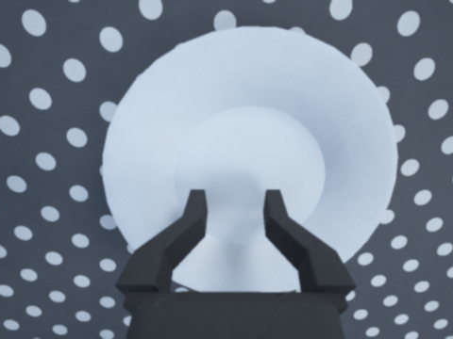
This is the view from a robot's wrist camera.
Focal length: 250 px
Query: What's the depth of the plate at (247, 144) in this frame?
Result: 13.0 centimetres
